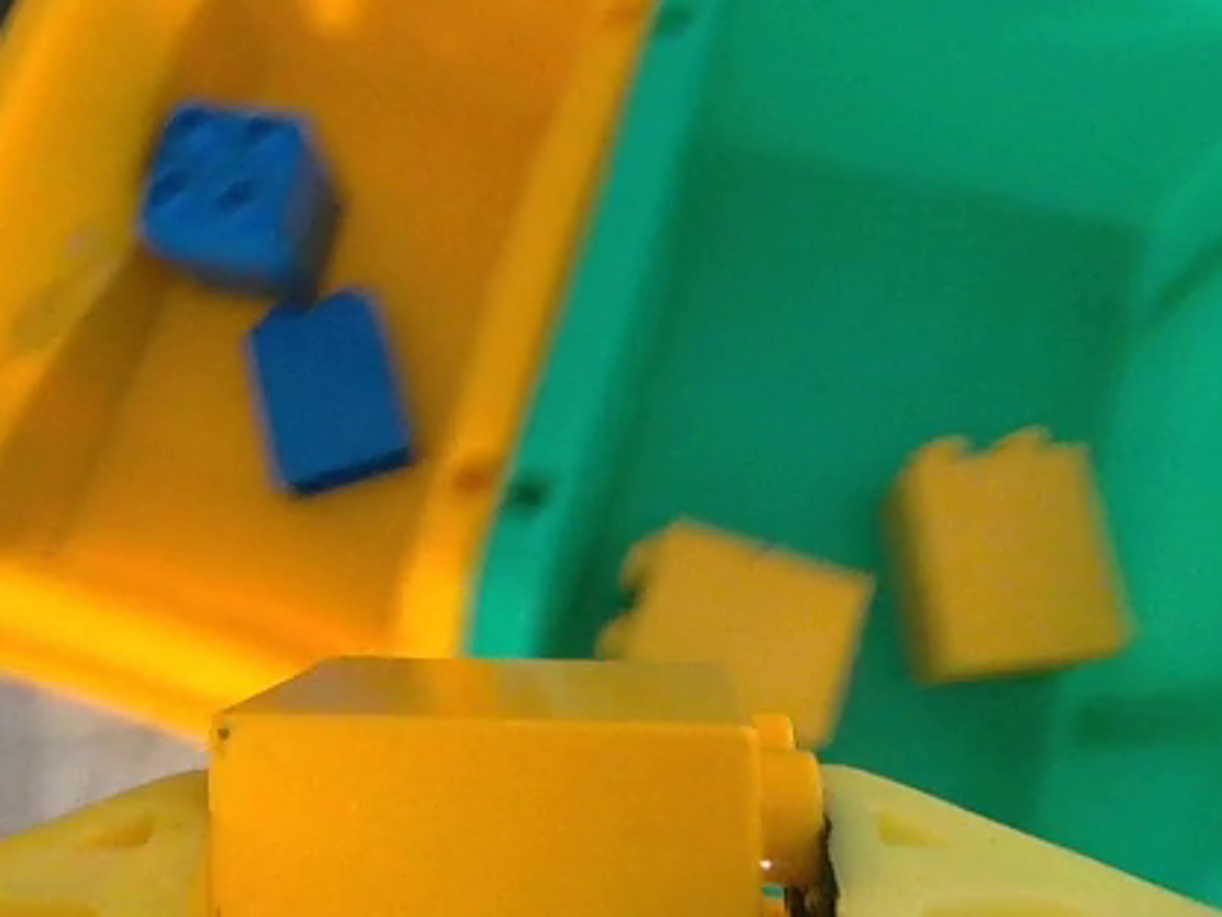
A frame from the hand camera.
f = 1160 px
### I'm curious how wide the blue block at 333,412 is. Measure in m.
around 0.031 metres

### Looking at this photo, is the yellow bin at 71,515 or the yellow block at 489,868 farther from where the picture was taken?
the yellow bin

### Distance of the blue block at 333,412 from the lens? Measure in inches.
around 10.0 inches

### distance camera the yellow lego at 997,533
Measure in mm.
around 212 millimetres

